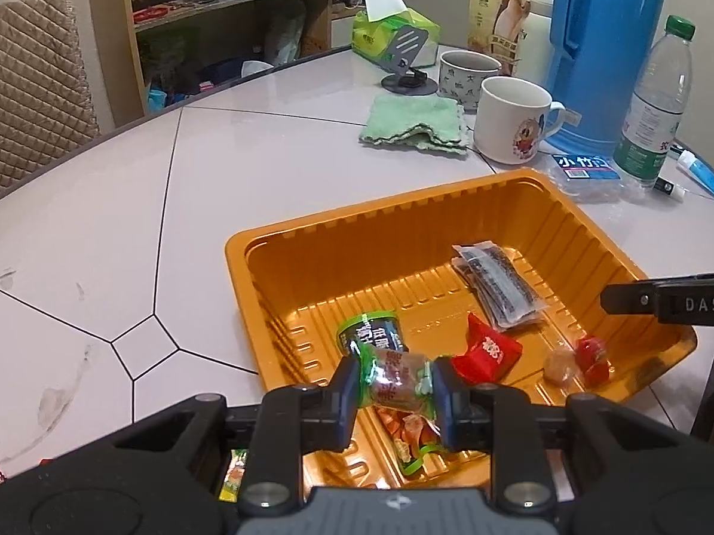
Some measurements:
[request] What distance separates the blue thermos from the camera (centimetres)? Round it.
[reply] 43 centimeters
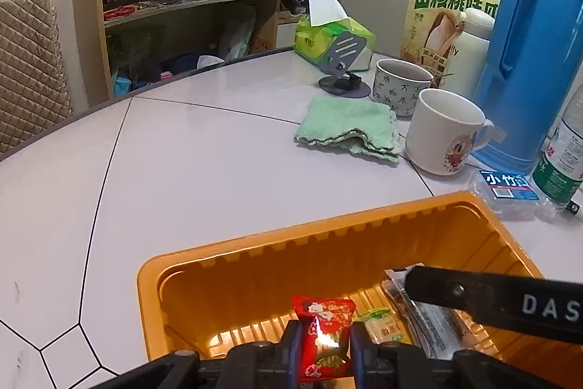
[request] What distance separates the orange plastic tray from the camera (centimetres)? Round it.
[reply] 23 centimeters
